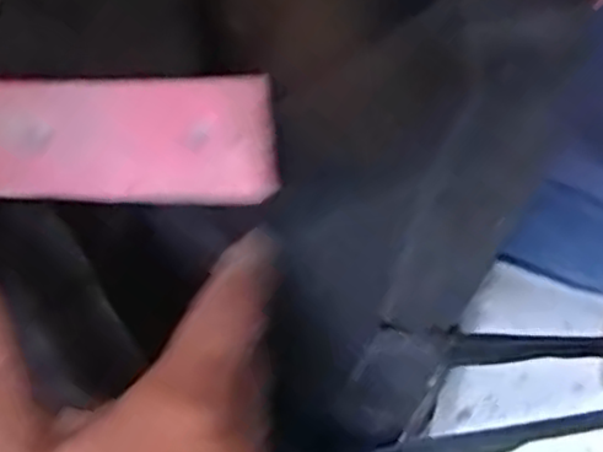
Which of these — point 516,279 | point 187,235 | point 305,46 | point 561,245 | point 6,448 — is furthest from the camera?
point 516,279

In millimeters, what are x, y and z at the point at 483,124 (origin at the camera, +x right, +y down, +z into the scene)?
(59, -33, 273)

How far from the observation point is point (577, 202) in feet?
1.302

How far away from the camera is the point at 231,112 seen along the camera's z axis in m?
0.344

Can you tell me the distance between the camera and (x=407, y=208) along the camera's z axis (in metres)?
0.302

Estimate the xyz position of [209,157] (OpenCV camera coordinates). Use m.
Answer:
(-0.038, -0.028, 0.343)

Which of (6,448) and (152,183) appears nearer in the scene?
(6,448)

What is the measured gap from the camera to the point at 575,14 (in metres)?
0.239

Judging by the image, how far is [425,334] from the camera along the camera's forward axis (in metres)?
0.356

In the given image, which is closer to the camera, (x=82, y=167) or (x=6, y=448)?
(x=6, y=448)

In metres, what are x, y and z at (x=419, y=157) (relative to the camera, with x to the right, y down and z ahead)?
(0.041, -0.024, 0.293)

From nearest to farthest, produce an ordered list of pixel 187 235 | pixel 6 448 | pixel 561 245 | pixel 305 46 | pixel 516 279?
pixel 6 448 < pixel 305 46 < pixel 187 235 < pixel 561 245 < pixel 516 279

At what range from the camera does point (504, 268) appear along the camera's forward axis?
47.9 cm

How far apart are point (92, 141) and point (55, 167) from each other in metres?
0.018

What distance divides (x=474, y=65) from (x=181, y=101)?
5.25 inches

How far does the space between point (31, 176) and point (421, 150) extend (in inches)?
6.28

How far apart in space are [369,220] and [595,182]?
13.6 cm

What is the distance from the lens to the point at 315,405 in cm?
40.9

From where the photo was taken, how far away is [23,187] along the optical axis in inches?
13.25

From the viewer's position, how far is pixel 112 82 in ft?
1.134

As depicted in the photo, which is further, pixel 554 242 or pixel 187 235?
pixel 554 242

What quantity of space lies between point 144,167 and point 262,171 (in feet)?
0.160

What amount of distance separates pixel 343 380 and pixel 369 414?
21 millimetres
